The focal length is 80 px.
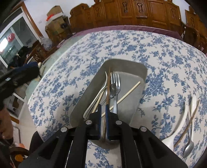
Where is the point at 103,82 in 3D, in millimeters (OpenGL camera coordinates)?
(1, 14, -243)

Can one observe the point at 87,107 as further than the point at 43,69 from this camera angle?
No

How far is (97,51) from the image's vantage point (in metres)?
0.375

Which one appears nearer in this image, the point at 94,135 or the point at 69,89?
the point at 94,135

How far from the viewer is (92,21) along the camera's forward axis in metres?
1.086

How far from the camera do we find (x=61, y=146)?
0.044m

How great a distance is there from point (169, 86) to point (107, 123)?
214 millimetres

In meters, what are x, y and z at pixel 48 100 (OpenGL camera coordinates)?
(-0.244, -0.061, -0.291)

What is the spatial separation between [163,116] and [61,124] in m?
0.294

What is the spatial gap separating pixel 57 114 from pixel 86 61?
0.255m

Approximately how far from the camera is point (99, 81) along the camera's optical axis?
22.7 cm

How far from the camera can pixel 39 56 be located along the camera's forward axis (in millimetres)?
1124

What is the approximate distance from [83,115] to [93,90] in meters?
0.071

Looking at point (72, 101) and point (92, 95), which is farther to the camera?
point (72, 101)

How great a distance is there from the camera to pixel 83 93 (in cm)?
18.3

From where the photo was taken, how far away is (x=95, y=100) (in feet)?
0.697

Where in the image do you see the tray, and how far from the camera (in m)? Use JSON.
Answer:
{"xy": [129, 63], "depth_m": 0.204}

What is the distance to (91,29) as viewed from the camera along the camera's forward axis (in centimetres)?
118.3
